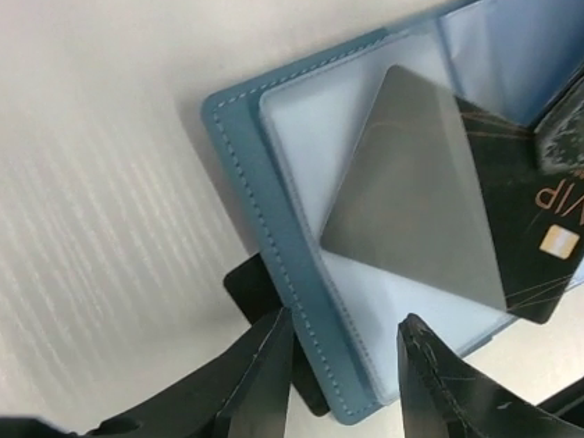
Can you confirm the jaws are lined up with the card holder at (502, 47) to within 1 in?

no

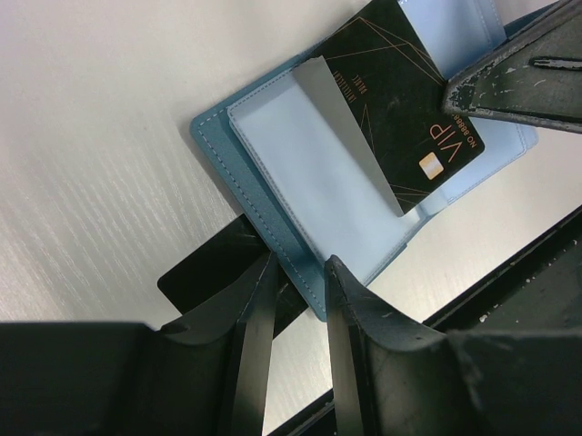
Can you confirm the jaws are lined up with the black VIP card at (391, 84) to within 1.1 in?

no

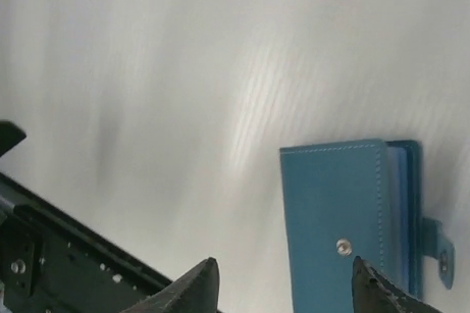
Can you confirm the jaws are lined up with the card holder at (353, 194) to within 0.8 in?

no

